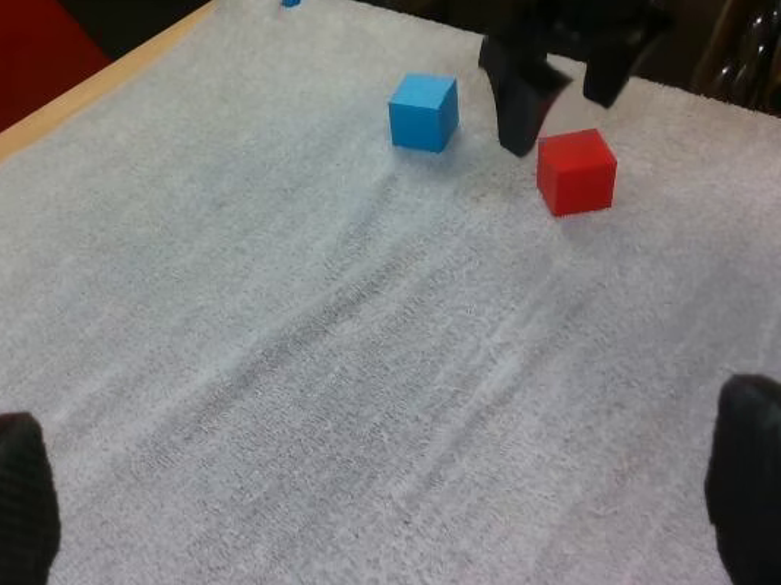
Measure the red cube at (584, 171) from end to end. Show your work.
Real span: about 5.0 cm
Edges: (536, 179), (616, 166)
Apparent span = sqrt((616 - 536)^2 + (179 - 166)^2) = 81 px
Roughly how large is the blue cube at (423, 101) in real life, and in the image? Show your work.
Real span: about 5.4 cm
Edges: (423, 75), (423, 149)
Apparent span = 149 - 75 = 74 px
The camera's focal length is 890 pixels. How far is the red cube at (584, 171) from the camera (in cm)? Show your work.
Depth = focal length * real span / apparent span = 890 * 5.0 / 81 = 54.9 cm
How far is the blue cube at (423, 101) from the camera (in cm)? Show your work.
Depth = focal length * real span / apparent span = 890 * 5.4 / 74 = 64.9 cm
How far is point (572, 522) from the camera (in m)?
0.417
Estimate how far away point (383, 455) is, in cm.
45.2
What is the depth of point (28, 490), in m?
0.090
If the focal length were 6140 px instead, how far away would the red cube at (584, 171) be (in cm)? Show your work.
Depth = focal length * real span / apparent span = 6140 * 5.0 / 81 = 379.0 cm
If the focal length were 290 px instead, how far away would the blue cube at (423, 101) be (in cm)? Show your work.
Depth = focal length * real span / apparent span = 290 * 5.4 / 74 = 21.2 cm
